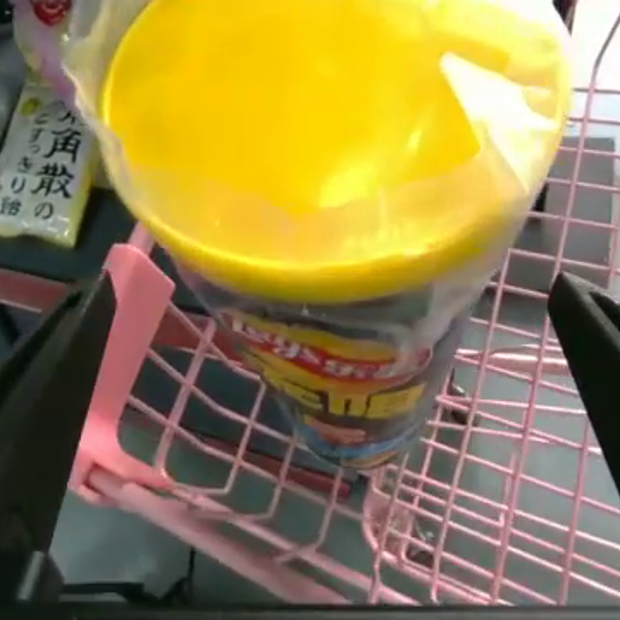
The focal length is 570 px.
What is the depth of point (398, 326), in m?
0.10
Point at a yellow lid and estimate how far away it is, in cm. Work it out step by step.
Pixel: (334, 128)
Opposite edges: (121, 151), (553, 151)
Apparent span = 553 - 121 = 432 px
Real span ≈ 6.1 cm
Distance from the camera = focal length × real span / apparent span = 570 × 6.1 / 432 = 8.0 cm
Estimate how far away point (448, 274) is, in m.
0.08
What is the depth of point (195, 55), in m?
0.08
